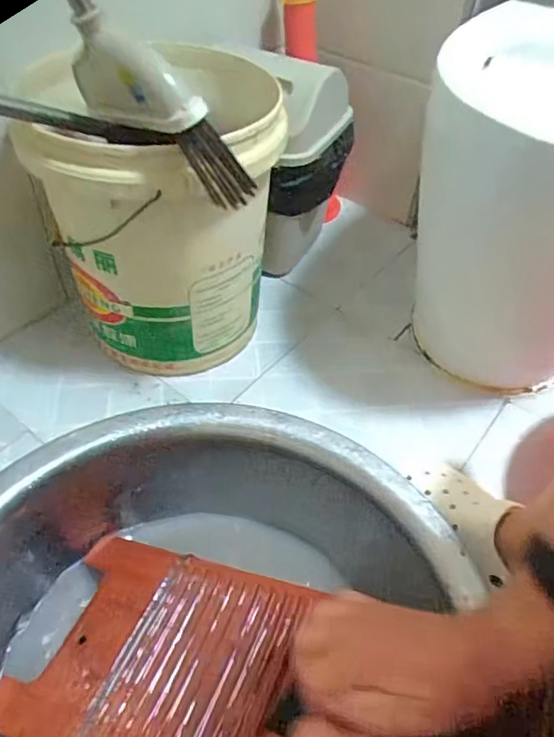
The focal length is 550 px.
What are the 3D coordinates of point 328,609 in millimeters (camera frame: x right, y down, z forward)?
(36, 170, 386)

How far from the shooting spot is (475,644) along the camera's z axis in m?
0.33

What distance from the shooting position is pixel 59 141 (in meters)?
0.56

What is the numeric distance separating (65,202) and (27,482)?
309 millimetres

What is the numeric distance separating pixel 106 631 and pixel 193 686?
0.372ft

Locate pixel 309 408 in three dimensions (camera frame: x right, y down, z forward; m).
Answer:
(0.047, 0.059, 0.802)

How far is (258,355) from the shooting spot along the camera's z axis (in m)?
0.85

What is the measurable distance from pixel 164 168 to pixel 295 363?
0.39 metres

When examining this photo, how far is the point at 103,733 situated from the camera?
1.410ft

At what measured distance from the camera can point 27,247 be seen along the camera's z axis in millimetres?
815

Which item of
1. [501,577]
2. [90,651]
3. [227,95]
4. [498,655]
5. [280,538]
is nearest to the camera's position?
[498,655]

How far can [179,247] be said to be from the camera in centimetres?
64.6

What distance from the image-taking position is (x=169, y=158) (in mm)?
549

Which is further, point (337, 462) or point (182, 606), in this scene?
point (337, 462)

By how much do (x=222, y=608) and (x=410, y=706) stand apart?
200mm

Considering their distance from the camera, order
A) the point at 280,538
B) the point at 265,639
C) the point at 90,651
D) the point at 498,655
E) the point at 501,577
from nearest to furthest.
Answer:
1. the point at 498,655
2. the point at 265,639
3. the point at 90,651
4. the point at 501,577
5. the point at 280,538

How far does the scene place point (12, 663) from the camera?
0.52m

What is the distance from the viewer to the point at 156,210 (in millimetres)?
596

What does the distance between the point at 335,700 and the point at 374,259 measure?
2.877ft

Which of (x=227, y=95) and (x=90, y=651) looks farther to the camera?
(x=227, y=95)

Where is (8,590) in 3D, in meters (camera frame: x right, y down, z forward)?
(-0.280, 0.232, 0.574)

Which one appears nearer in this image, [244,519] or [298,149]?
[244,519]

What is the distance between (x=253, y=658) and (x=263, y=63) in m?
0.86
